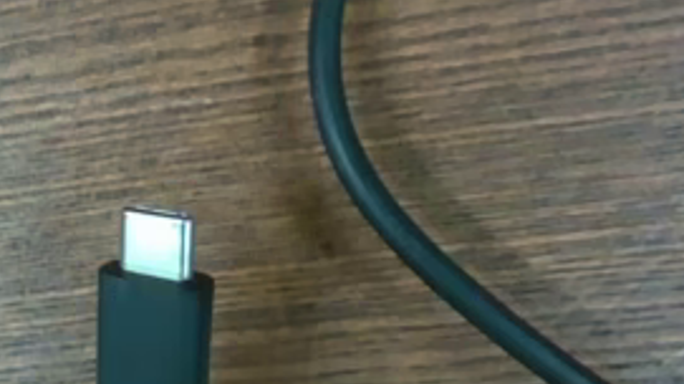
1. I need the actual distance from the spot at x=326, y=66 to the point at x=624, y=281, not the on-screen one. In millimetres, please. Roughly is fine.
I get 45mm.
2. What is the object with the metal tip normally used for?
It is used to connect a device for charging or data transfer.
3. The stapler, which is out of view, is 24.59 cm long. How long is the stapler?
24.59 cm
4. What's the camera depth reading for the point at x=36, y=327? In millimetres, please. Roughly is fine.
About 105mm from the camera.
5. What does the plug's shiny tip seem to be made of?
Silver-colored metal
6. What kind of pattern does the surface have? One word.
Woodgrain
